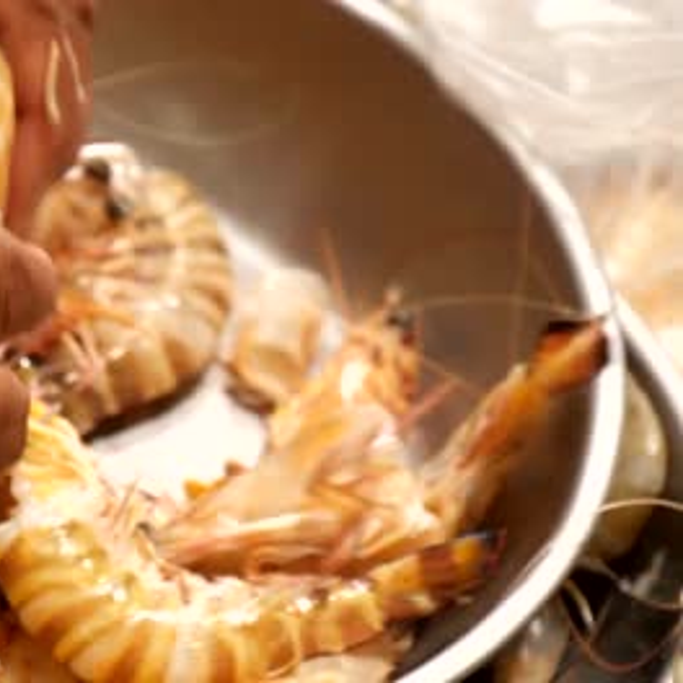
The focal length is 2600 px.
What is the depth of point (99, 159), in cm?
63.2
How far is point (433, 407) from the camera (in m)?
0.616
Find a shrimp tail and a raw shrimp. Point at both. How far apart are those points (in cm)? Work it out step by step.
Shrimp tail: pixel (510, 420), depth ≈ 57.1 cm
Raw shrimp: pixel (373, 466), depth ≈ 57.8 cm
Offset across the image ≈ 3.1 cm
Depth offset = 57.8 - 57.1 = 0.7 cm
Distance = √(offset across the image² + depth offset²) = √(3.1² + 0.7²) = 3.2 cm
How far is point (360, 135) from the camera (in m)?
0.642
